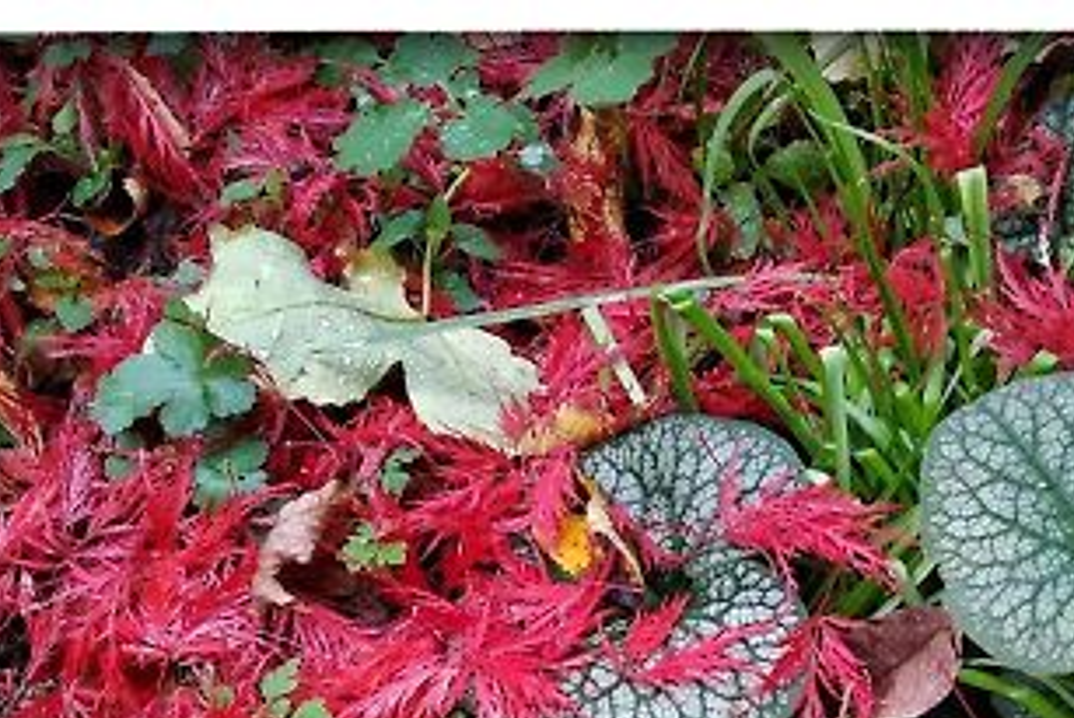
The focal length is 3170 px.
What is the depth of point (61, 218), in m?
1.001
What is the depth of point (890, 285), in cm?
92.3
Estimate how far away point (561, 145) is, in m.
0.974
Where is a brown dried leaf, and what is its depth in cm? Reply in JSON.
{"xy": [295, 541], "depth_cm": 92.5}
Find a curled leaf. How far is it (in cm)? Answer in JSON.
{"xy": [355, 337], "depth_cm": 94.8}
